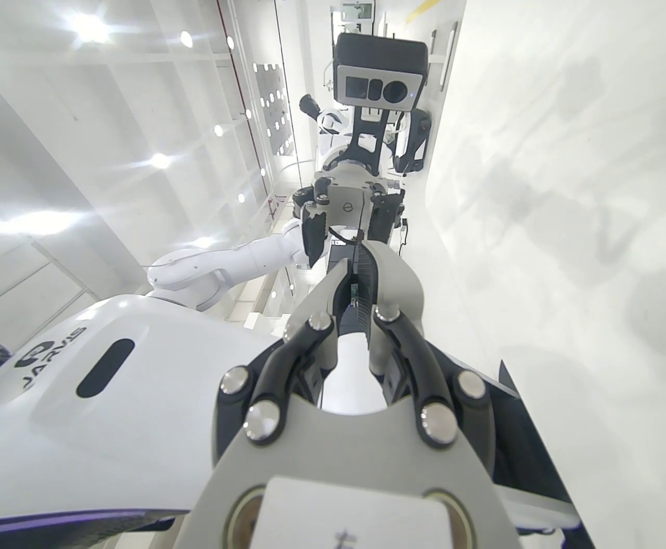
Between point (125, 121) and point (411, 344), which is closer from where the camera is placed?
point (411, 344)

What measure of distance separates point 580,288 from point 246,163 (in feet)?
24.078

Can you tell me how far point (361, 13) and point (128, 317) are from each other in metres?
7.242

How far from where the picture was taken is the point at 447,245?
42.5 cm

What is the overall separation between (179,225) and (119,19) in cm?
316.9

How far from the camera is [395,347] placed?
78mm

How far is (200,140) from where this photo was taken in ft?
16.025

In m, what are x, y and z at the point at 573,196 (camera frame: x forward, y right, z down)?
(0.186, 0.177, -0.049)

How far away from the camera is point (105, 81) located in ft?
11.106

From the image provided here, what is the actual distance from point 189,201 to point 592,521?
5.924 m

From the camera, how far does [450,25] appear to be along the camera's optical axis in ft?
6.550

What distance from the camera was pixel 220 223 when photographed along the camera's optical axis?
557.7 cm

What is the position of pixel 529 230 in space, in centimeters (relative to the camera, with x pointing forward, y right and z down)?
(23.0, 17.5, -2.7)

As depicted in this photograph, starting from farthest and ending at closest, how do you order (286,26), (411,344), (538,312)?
(286,26), (538,312), (411,344)

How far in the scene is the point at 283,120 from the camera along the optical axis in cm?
651.8

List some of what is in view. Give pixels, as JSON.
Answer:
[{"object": "zip tie", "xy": [358, 241]}]

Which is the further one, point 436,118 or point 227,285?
point 436,118

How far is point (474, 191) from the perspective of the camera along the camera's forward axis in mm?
335
